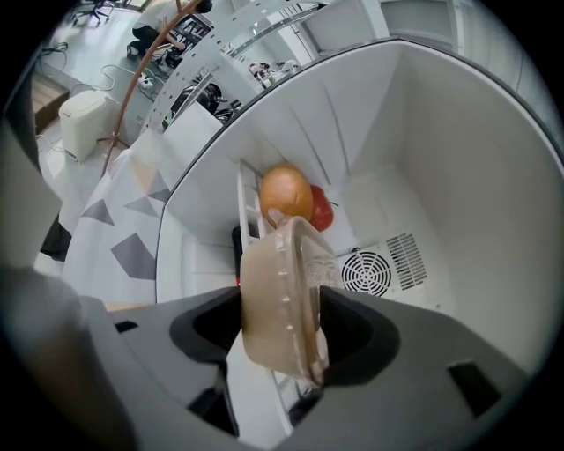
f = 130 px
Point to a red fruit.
(322, 210)
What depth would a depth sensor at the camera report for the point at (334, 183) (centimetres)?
It's about 23.4 cm away.
